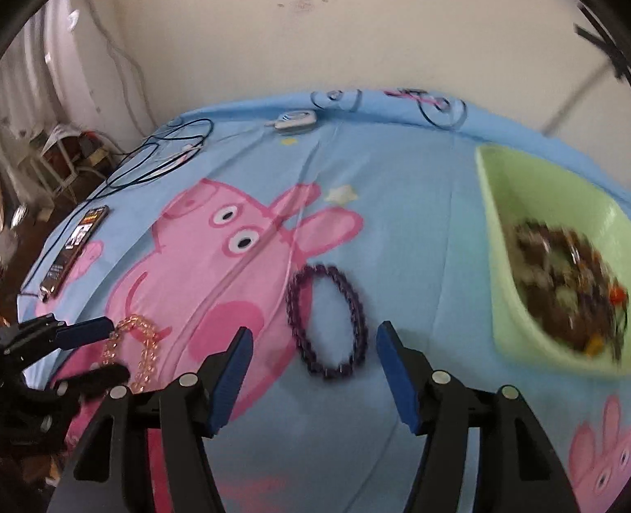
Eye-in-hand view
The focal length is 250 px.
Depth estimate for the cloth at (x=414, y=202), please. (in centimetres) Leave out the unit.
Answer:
19.0
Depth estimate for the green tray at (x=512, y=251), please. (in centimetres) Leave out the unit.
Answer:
12.9
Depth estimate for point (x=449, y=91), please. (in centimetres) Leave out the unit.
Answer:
26.7
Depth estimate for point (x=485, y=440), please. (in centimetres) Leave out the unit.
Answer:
5.0
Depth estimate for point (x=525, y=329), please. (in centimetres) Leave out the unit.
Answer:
6.1
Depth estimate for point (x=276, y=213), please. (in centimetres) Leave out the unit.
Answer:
20.3
